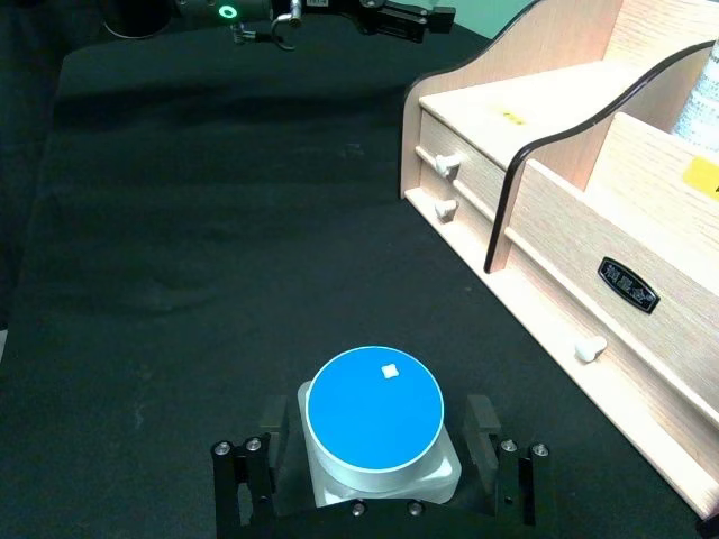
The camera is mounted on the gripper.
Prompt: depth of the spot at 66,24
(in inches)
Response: 28.6 inches

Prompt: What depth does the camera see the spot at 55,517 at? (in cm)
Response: 19.7 centimeters

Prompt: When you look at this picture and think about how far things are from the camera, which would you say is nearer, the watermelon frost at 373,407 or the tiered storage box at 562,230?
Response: The watermelon frost

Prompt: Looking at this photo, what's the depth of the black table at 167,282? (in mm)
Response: 302 millimeters

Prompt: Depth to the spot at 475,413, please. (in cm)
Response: 15.0 centimeters

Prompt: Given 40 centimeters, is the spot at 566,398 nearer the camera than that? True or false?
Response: True

